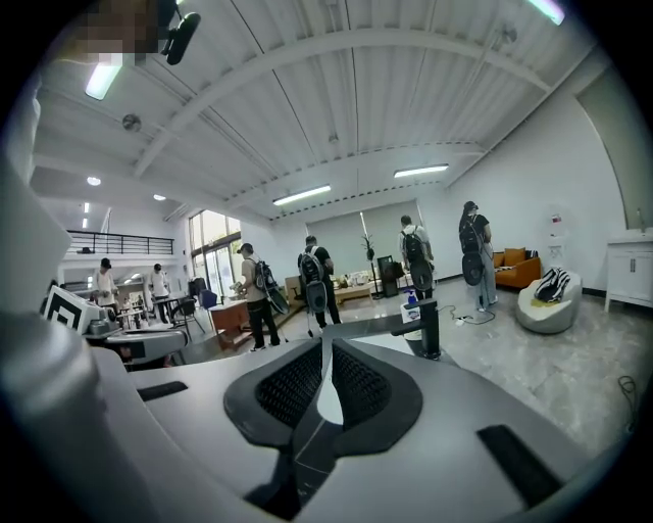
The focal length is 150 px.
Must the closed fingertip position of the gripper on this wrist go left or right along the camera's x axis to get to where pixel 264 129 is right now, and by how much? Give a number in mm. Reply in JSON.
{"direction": "left", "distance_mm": 758}

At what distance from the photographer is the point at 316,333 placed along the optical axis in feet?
8.214

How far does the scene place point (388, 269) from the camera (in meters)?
3.684

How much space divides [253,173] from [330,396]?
294.1 cm

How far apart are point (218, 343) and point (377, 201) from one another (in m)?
5.000

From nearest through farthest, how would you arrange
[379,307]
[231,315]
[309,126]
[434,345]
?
[434,345] → [309,126] → [231,315] → [379,307]

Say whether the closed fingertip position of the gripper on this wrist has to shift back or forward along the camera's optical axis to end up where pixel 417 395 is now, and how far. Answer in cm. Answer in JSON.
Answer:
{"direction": "back", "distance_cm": 5.0}

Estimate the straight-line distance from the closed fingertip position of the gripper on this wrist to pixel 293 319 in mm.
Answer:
3752

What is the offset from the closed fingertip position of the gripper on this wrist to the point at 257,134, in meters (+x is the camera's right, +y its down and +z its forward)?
(-0.865, -1.656, 1.374)

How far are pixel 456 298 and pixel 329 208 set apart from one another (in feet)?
12.805

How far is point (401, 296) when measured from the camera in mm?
3501

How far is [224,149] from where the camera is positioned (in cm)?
153.7

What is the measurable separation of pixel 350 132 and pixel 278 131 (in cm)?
97.9

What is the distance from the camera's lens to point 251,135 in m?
1.467

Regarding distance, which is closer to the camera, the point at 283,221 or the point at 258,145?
the point at 258,145

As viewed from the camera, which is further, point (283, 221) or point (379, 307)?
point (283, 221)

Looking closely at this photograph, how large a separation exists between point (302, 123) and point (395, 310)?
132.31 inches

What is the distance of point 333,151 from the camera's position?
7.010 ft

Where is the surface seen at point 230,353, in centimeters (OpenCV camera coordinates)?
(-160.4, 148.9, 205.8)

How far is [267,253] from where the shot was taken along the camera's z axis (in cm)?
470.5

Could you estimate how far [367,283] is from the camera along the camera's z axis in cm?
421.4

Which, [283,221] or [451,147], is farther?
[283,221]

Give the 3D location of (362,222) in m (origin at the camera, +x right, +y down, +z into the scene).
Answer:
(1.031, -1.213, 4.395)

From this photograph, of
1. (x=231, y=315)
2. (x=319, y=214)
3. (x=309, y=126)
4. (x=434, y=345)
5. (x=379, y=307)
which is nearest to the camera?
(x=434, y=345)

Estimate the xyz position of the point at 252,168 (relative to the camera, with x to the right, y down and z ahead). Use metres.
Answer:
(-1.209, -1.530, 2.094)

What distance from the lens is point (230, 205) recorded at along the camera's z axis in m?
2.760

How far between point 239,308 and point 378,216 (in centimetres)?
418.6
